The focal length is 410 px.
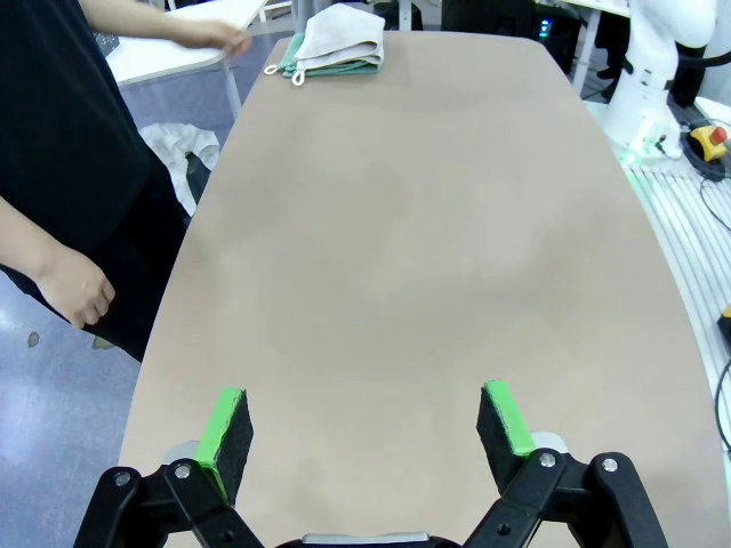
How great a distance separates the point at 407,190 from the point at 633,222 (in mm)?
301

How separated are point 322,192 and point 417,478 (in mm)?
346

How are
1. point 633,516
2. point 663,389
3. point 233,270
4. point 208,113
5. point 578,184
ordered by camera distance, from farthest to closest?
point 208,113 → point 578,184 → point 233,270 → point 663,389 → point 633,516

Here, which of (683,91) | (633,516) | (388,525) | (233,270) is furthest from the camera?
(683,91)

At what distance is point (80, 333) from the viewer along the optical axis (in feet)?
4.667

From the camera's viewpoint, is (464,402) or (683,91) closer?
(464,402)

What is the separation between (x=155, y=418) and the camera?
345 mm

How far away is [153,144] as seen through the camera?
126.1cm

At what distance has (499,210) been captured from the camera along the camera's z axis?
0.473 meters

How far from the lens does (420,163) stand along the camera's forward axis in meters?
0.524

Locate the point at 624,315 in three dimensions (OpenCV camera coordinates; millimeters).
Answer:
(277, 36, 381)

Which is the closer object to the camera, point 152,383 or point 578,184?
point 152,383

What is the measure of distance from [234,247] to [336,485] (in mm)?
285

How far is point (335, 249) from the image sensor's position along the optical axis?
44.9 centimetres

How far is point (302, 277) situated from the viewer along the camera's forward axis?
0.429m

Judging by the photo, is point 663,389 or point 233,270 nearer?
point 663,389

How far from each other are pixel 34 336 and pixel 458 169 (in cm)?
187.2

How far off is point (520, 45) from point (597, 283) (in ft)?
2.072

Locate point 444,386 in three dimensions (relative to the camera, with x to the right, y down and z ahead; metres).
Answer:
(0.071, 0.093, 0.354)

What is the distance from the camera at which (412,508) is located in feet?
0.967

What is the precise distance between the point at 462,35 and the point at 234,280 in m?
0.730

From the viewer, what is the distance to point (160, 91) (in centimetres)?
253.2

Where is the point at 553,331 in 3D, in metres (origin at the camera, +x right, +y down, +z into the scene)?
(0.186, 0.049, 0.378)
